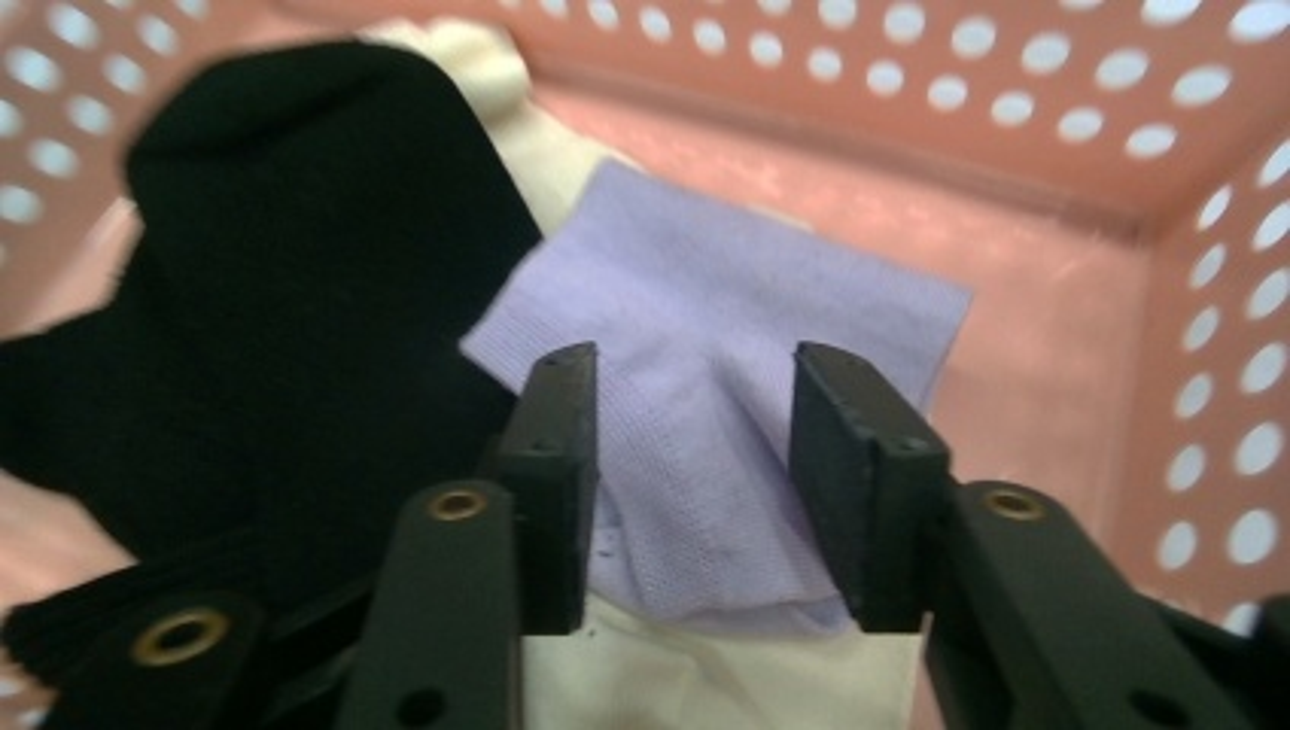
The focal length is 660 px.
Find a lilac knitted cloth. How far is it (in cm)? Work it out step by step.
Position in the image: (673, 278)
Endpoints: (611, 599), (757, 215)
Span in pixels = √((757 - 611)² + (599 - 215)²) = 411 px
Actual span ≈ 8.2 cm
Depth = focal length · actual span / span in pixels = 660 · 8.2 / 411 = 13.2 cm
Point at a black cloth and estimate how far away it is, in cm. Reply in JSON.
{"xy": [244, 406], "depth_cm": 14.1}
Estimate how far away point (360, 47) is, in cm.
15.6
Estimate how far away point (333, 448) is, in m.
0.137
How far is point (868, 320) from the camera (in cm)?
13.2
